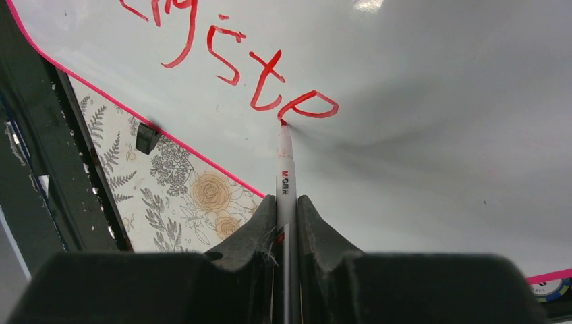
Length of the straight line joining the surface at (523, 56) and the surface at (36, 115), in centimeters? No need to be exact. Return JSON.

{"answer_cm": 40}

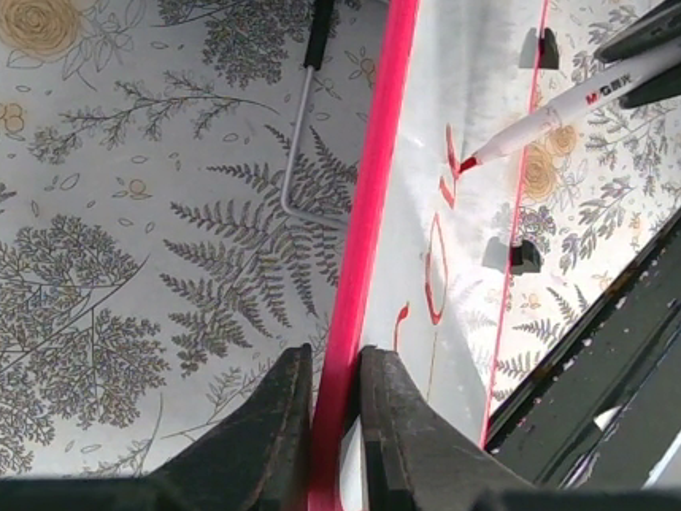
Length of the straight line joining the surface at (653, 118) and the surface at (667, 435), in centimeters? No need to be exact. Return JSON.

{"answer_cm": 26}

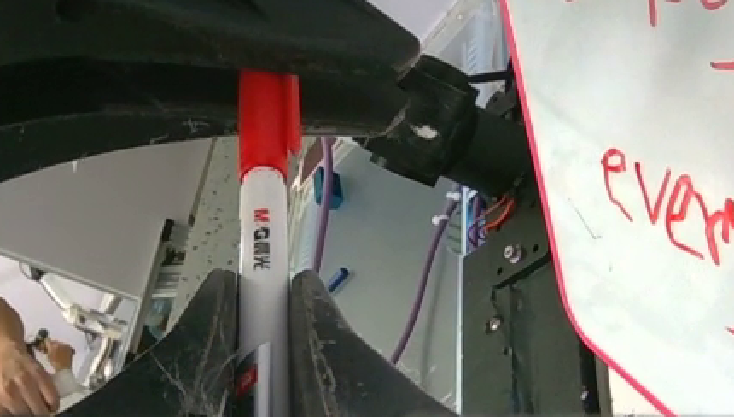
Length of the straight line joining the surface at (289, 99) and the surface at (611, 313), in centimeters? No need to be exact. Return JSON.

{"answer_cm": 28}

